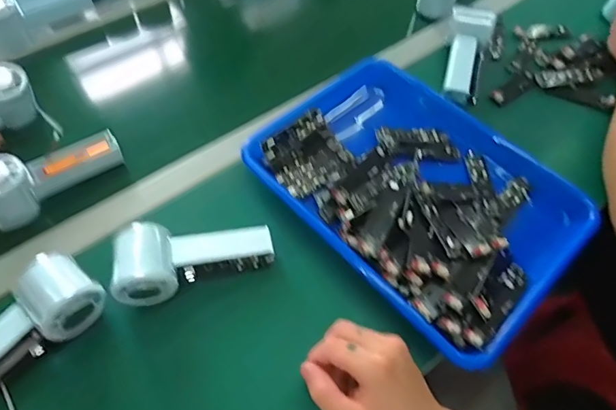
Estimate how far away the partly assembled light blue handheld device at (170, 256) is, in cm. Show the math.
Edges: (112, 251), (274, 256)
True size ≈ 15.9 cm
Size in the image = √((274 − 112)² + (256 − 251)²) = 162 px
Focal length ≈ 450 px
Distance = focal length × true size / size in the image = 450 × 15.9 / 162 = 44.2 cm
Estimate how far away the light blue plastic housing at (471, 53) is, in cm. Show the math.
Edges: (477, 8), (468, 105)
True size ≈ 13.3 cm
Size in the image = √((477 − 468)² + (105 − 8)²) = 97 px
Distance = focal length × true size / size in the image = 450 × 13.3 / 97 = 61.7 cm
